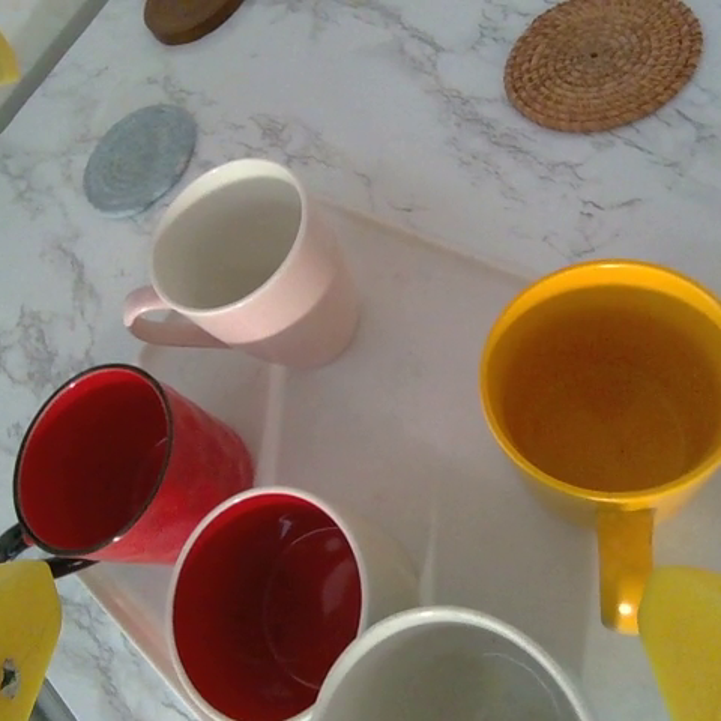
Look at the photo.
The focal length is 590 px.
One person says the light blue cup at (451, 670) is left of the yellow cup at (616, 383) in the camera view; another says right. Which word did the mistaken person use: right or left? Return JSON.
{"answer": "right"}

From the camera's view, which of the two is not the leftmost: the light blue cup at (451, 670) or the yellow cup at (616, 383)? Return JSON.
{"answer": "the yellow cup"}

